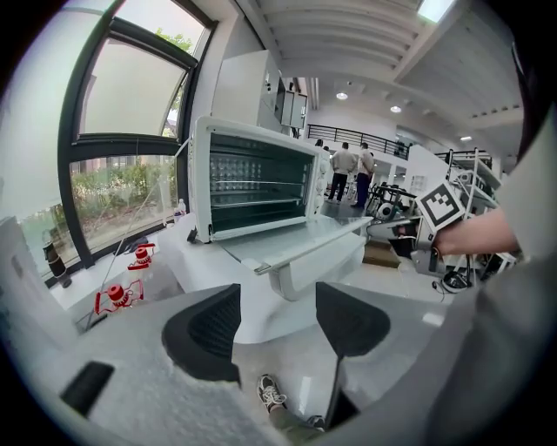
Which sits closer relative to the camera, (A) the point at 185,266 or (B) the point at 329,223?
(A) the point at 185,266

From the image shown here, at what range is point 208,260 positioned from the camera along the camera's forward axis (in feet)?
0.80

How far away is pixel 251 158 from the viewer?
476 millimetres

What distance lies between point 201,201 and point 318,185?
0.36 meters

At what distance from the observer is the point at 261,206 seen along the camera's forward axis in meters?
0.43

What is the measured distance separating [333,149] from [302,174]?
22.141ft

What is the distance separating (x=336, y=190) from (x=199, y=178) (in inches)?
151.13

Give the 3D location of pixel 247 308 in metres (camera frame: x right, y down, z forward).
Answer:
(-0.043, 0.126, 0.160)

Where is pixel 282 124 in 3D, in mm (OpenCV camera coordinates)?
(40, -996, 1196)

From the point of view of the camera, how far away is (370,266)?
1.40m

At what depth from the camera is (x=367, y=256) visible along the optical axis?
143.7cm

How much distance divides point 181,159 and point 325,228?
1.29 m

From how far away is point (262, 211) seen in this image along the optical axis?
17.14 inches

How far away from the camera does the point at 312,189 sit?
0.43m

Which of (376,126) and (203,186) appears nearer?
(203,186)

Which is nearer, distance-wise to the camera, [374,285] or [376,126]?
[374,285]

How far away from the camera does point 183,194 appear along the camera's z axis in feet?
3.55
